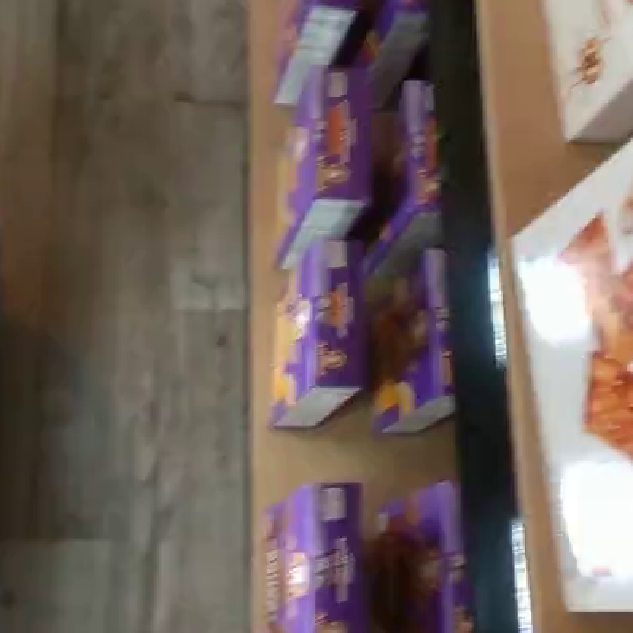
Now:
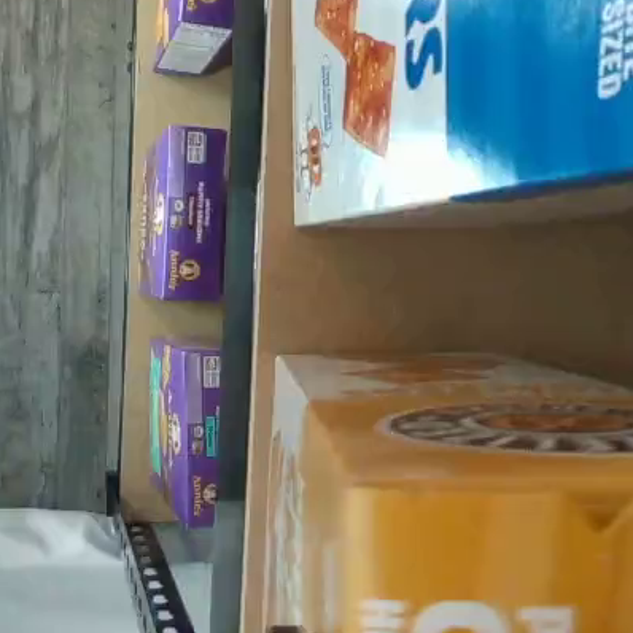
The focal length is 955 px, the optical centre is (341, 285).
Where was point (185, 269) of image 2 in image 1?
[331, 632]
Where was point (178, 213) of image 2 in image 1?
[323, 573]
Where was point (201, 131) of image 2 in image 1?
[339, 487]
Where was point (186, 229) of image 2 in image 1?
[331, 588]
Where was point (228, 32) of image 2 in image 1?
[357, 389]
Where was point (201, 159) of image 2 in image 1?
[341, 515]
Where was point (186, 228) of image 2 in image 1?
[331, 586]
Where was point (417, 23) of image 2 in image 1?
out of view
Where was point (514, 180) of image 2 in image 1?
out of view
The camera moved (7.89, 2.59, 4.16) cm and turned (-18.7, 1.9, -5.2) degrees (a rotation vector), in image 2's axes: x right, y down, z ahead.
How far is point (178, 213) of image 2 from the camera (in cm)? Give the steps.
In image 1: (323, 573)
Lens distortion: small
With the camera's turn undone = (323, 573) rotated by (18.7, -1.9, 5.2) degrees = (281, 249)
Shift in x = 281 - 178 = 103 px
Pixels from centre = 281 - 341 = -60 px
Depth = (focal length * move right - pixels from centre * move ahead) / shift = (955 * 7.89 - (-60) * 4.16) / 103 = (7534.95 - (-249.6)) / 103 = 7784.55 / 103 = 75.6 cm
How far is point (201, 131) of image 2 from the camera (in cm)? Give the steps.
In image 1: (339, 487)
Lens distortion: small
With the camera's turn undone = (339, 487) rotated by (18.7, -1.9, 5.2) degrees = (303, 170)
Shift in x = 303 - 201 = 102 px
Pixels from centre = 303 - 341 = -38 px
Depth = (focal length * move right - pixels from centre * move ahead) / shift = (955 * 7.89 - (-38) * 4.16) / 102 = (7534.95 - (-158.08)) / 102 = 7693.03 / 102 = 75.4 cm
